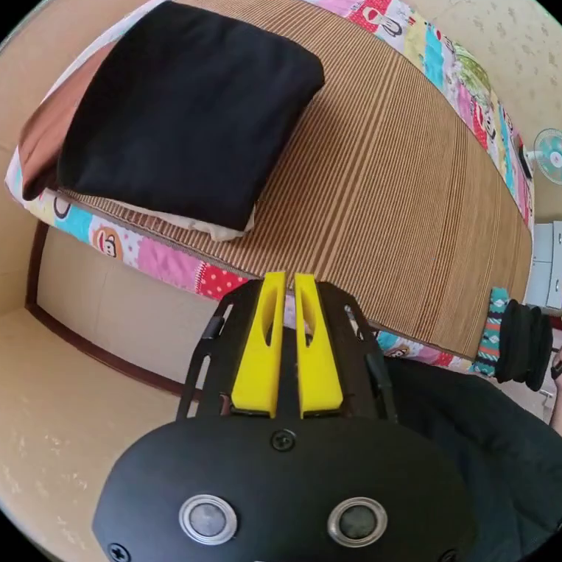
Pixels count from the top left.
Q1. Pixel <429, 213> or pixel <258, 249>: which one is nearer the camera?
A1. Pixel <258, 249>

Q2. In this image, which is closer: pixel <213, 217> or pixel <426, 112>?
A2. Pixel <213, 217>

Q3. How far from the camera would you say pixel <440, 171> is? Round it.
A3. 40 centimeters

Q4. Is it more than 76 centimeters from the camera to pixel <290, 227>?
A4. No

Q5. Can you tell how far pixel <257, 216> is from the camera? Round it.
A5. 35 centimeters

